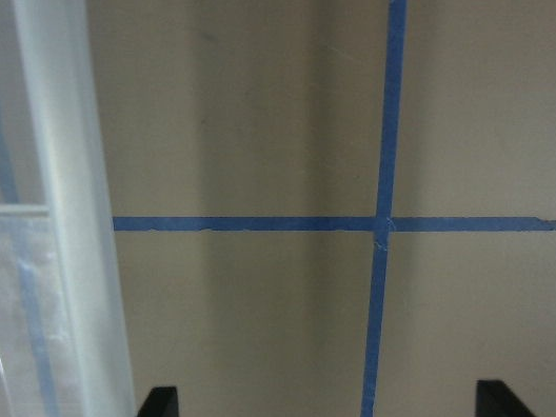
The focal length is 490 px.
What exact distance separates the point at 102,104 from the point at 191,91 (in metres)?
0.053

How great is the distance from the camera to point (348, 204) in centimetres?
31.6

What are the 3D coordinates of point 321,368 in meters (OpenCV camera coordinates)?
(0.032, 0.117, 0.356)

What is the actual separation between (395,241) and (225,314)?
127mm

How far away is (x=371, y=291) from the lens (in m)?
0.336

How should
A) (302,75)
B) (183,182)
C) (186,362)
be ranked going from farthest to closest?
(186,362) > (183,182) > (302,75)

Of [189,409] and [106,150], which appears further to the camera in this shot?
[189,409]

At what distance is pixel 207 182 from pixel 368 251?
115 millimetres

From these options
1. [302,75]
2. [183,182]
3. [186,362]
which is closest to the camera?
[302,75]

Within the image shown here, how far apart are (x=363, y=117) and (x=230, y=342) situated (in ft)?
0.594

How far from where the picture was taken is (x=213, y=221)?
0.318 m

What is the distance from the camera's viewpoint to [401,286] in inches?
13.19

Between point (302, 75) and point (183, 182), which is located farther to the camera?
point (183, 182)

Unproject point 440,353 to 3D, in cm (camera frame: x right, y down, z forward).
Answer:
(11.9, 10.6, 35.3)

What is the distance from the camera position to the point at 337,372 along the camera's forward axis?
35.7 centimetres

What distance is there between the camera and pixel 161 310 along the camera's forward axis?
33.9 centimetres

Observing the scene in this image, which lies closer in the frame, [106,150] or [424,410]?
[106,150]

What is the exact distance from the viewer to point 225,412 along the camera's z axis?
0.368 metres

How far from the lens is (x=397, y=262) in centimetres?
32.9

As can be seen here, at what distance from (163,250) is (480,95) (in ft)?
0.726

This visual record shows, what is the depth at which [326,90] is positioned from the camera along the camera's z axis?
292 millimetres

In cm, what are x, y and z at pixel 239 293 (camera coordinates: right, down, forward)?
(-2.6, 5.8, 33.5)

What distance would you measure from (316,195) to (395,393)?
16.8 cm
